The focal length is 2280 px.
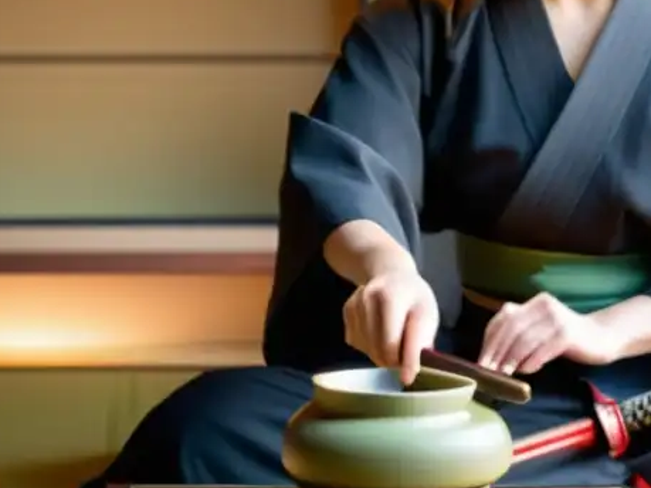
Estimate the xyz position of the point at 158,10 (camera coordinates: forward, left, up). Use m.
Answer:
(5.28, 0.39, 0.54)

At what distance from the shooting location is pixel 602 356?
3094 mm

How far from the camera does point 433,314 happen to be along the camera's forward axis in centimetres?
281

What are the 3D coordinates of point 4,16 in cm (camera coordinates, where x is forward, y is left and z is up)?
(527, 74, 52)

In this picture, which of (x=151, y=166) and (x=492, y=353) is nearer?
(x=492, y=353)

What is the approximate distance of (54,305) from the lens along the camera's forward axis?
17.6 ft

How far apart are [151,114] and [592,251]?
7.16ft

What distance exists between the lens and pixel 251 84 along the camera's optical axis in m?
5.27

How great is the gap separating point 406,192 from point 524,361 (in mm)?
353

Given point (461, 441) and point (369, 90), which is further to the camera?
point (369, 90)

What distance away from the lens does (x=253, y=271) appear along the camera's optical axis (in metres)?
5.19

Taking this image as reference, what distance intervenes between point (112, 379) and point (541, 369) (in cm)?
155

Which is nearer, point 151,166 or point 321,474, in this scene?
point 321,474

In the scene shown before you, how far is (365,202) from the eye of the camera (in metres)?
3.12

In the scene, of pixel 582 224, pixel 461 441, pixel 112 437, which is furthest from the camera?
pixel 112 437

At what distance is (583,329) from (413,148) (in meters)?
0.42

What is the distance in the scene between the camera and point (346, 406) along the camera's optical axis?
2.79 m

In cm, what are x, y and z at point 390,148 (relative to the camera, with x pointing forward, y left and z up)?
(325, -9, 14)

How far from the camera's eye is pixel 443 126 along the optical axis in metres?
3.33

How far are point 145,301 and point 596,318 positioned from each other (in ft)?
7.82

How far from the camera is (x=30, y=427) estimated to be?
413 cm

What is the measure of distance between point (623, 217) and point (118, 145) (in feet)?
7.34

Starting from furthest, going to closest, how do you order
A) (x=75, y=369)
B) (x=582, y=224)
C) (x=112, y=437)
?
(x=75, y=369) → (x=112, y=437) → (x=582, y=224)
